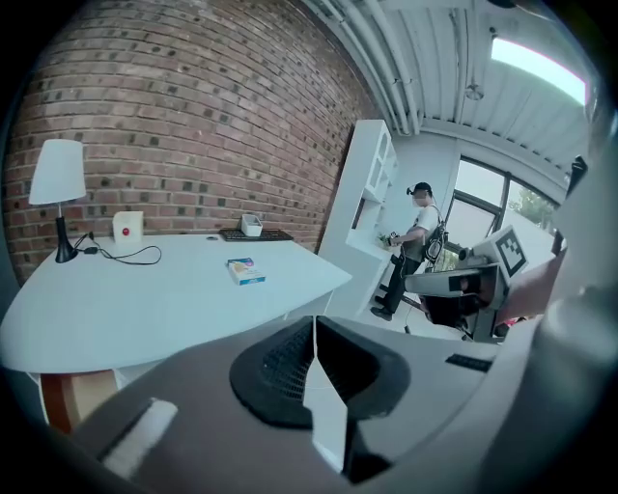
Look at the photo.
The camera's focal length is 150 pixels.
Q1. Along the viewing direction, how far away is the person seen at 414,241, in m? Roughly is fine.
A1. 1.27 m

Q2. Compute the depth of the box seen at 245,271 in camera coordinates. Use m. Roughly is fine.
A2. 0.45 m

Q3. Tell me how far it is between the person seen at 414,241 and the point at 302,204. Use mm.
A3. 1142 mm

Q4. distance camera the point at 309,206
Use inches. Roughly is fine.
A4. 48 in

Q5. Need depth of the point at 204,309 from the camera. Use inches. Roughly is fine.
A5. 11 in

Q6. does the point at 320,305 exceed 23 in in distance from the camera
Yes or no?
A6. yes

